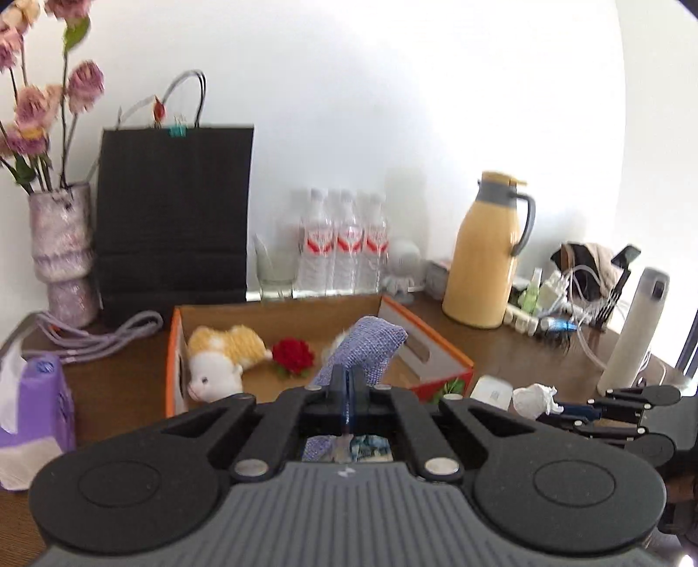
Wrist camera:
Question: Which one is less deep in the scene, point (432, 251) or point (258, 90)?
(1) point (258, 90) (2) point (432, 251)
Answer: 1

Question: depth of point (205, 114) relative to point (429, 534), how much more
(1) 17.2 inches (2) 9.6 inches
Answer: 1

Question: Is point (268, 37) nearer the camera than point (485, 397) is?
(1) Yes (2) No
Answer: 2

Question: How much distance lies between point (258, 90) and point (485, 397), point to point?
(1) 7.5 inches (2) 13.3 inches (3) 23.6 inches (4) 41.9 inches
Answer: 3

